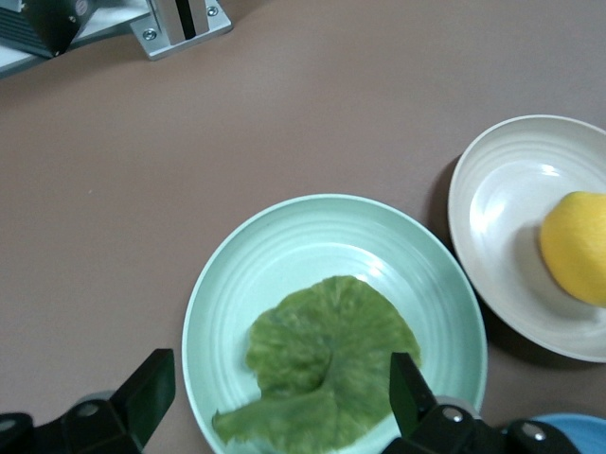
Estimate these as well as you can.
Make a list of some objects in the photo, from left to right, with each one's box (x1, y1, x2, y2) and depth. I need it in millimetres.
light green plate: [183, 195, 487, 454], 271 mm
green lettuce leaf: [213, 276, 420, 454], 246 mm
white plate: [448, 115, 606, 362], 311 mm
yellow lemon: [540, 191, 606, 307], 251 mm

